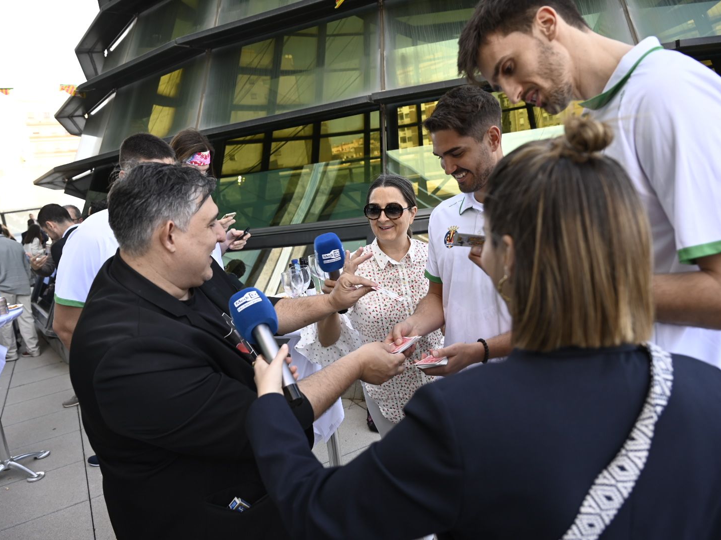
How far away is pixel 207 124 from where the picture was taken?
7650 millimetres

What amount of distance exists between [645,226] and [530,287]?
9.6 inches

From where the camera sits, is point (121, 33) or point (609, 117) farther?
point (121, 33)

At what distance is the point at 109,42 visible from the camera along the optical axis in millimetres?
9724

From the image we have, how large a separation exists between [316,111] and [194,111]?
2184 millimetres

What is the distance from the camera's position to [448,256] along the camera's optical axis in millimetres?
2642

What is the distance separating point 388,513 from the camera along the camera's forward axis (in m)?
1.01

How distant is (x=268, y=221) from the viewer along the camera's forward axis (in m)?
7.48

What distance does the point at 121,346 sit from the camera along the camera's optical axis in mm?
1633

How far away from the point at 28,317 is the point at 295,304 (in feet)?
28.1

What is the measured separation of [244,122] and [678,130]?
656 cm

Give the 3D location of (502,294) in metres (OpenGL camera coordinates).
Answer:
(0.31, -0.05, -1.18)

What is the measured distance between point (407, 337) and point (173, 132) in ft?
21.6

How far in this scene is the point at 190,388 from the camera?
165cm

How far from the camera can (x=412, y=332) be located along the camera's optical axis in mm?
2752

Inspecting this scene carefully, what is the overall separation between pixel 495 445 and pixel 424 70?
248 inches

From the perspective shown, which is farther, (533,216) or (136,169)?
(136,169)

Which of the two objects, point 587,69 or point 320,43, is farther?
point 320,43

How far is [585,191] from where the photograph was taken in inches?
39.2

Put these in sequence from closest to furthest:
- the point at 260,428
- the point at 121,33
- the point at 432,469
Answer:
the point at 432,469 → the point at 260,428 → the point at 121,33

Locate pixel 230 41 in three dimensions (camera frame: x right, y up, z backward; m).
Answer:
(-1.88, 3.31, -7.65)

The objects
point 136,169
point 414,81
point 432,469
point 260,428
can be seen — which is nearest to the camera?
point 432,469

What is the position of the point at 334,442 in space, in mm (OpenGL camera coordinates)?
(-182, -1189, -3661)
